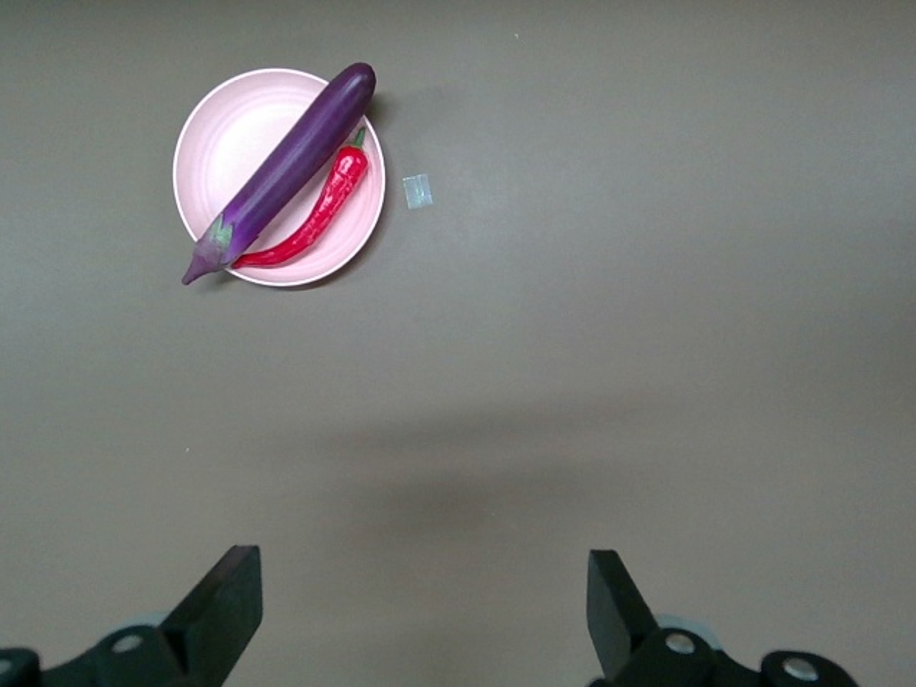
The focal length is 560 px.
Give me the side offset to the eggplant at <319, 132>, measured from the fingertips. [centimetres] left 11.5 cm
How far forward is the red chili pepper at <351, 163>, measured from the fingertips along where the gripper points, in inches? 14.4 in
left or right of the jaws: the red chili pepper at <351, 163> left
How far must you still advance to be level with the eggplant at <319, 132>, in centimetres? 34.0 cm
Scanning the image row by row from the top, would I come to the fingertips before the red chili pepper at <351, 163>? no
